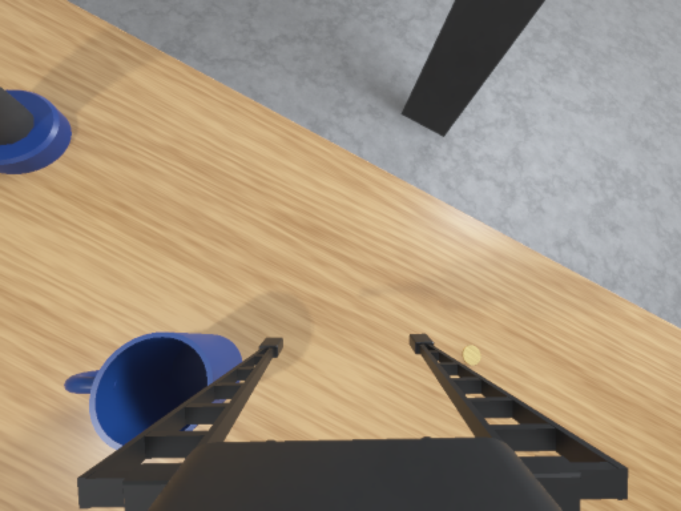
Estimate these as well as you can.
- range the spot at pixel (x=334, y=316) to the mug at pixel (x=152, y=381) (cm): 16.5
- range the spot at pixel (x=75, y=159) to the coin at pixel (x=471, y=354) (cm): 47.5
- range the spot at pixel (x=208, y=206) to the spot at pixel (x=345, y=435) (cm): 27.3
